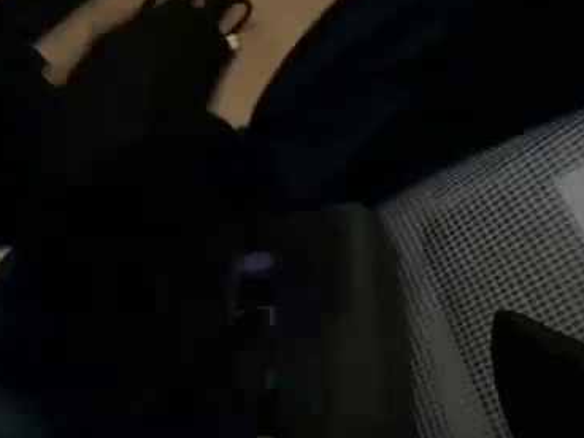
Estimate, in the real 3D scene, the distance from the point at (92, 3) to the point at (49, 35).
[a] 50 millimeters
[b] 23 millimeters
a
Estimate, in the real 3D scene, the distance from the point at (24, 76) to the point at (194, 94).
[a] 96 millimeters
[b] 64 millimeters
b
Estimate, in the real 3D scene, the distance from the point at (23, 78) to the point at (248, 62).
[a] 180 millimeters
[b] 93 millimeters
a
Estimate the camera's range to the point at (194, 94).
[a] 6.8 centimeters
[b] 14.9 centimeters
b
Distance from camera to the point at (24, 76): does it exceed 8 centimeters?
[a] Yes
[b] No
a
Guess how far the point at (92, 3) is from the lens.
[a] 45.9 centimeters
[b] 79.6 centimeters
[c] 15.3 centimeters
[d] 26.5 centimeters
a
